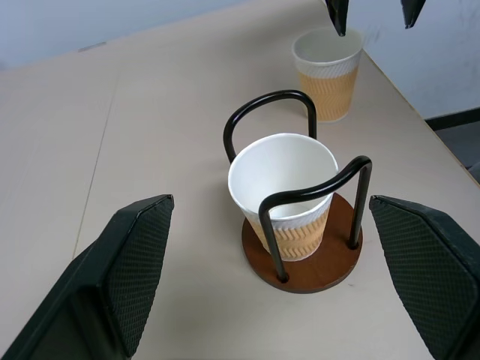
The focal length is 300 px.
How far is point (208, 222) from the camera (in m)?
0.298
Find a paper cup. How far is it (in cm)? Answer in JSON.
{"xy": [313, 52], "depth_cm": 33.8}
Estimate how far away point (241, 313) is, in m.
0.241
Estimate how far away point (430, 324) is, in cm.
7.2
